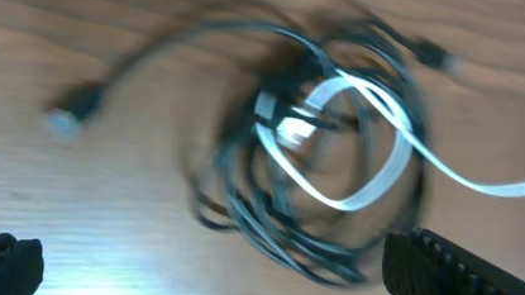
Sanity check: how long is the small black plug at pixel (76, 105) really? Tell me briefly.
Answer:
The length of the small black plug at pixel (76, 105) is about 1.3 inches.
